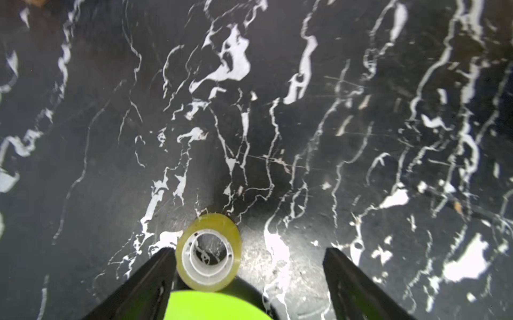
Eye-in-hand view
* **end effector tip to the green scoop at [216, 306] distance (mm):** 67
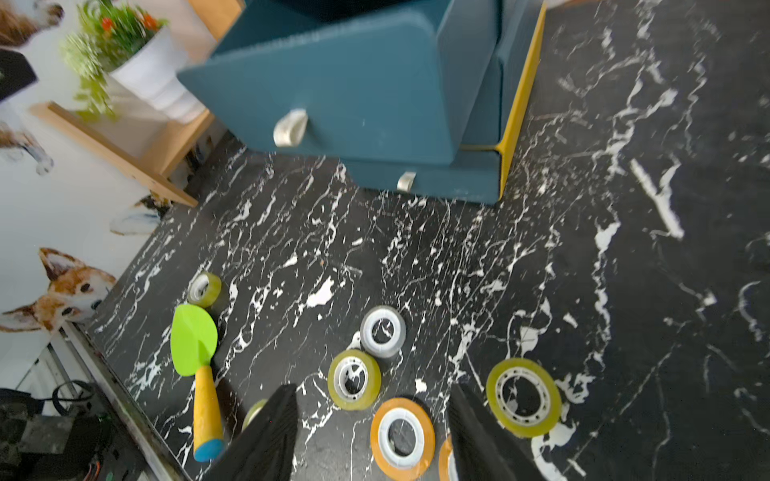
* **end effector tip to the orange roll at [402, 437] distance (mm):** 170
